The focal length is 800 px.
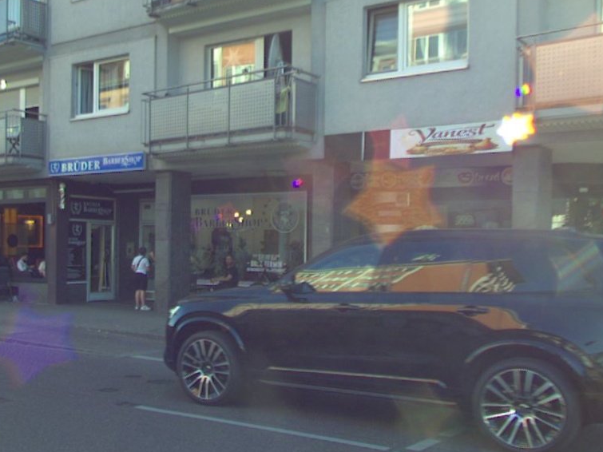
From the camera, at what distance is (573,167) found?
16519mm

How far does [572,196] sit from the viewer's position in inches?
648

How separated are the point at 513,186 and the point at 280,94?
15.3 feet

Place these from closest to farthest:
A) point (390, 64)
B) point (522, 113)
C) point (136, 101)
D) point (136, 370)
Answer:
point (136, 370), point (522, 113), point (390, 64), point (136, 101)

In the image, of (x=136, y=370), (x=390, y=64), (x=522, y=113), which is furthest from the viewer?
(x=390, y=64)

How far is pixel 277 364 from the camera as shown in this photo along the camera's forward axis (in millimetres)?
7766

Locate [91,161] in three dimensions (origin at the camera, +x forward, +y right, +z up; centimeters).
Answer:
(1789, -481, 146)

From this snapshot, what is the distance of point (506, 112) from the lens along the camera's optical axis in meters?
13.8

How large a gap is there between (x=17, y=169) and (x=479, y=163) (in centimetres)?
1043

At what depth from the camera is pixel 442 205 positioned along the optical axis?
17.4m

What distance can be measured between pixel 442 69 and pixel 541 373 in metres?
8.39

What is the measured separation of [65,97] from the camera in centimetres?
1856

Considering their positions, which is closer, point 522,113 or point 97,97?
point 522,113

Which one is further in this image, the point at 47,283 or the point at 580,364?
the point at 47,283

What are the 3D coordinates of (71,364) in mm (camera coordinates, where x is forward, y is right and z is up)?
(10652, -3166, -1875)

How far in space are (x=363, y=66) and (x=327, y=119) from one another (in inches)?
43.1

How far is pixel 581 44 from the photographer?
12.6 metres

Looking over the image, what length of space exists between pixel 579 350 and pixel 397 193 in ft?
37.0

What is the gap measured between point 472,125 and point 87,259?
34.5ft

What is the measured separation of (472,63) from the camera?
46.2 feet

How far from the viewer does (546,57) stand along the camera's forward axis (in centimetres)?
1333

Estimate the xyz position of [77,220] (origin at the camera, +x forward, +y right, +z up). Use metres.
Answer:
(19.77, -5.70, 0.14)

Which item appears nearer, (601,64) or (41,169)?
(601,64)
